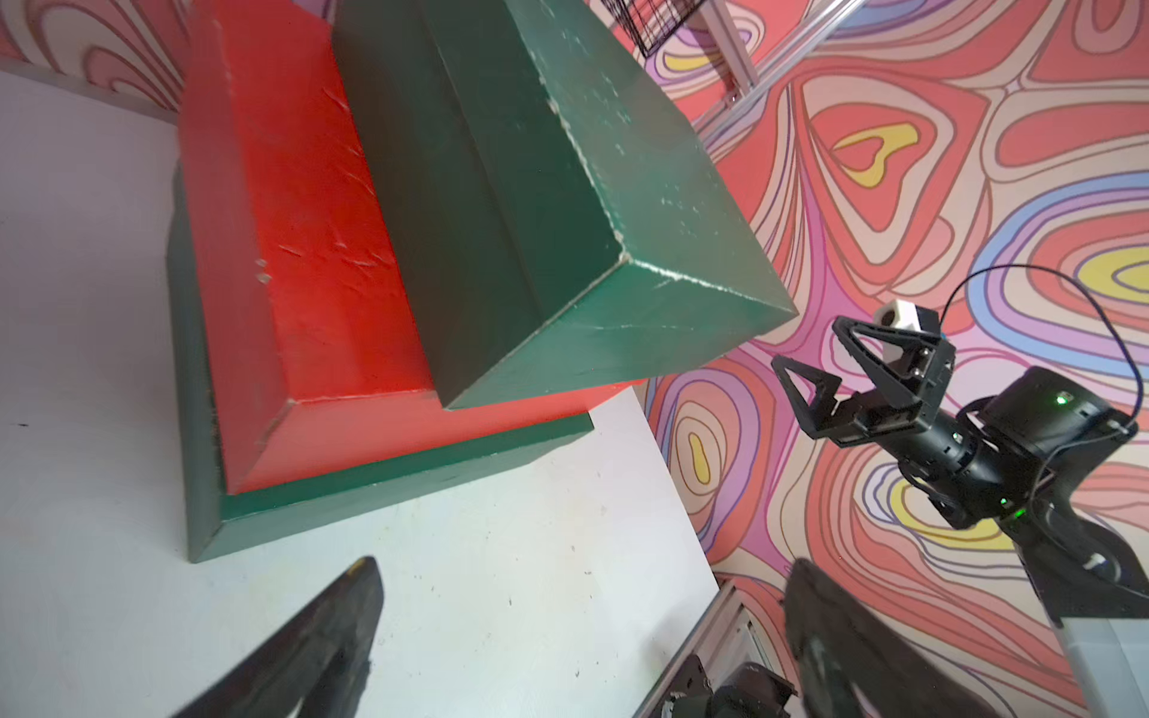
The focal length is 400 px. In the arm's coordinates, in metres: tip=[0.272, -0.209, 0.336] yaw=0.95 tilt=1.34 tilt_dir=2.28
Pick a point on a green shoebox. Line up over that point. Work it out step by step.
Green shoebox: pixel (584, 265)
Where the gripper would land: (219, 699)
Error right in the picture ≈ -0.017 m, ignoring height (the point only appears right of the landing spot because of the viewpoint)
Error up in the picture ≈ 0.082 m
Picture right, in the arm's axes = (cos(yaw), sin(yaw)) = (cos(0.95), sin(0.95)) = (0.582, 0.813)
Picture up, in the arm's axes = (-sin(yaw), cos(yaw)) = (-0.813, 0.582)
Move = error right · picture right + error up · picture up = -0.017 · (0.582, 0.813) + 0.082 · (-0.813, 0.582) = (-0.077, 0.034) m
New position = tip + move = (0.272, -0.209) + (-0.077, 0.034) = (0.195, -0.175) m
Length of the move = √((-0.077)² + 0.034²) = 0.084 m
Lined up already (within 0.02 m)? 0.084 ≥ 0.02, so no
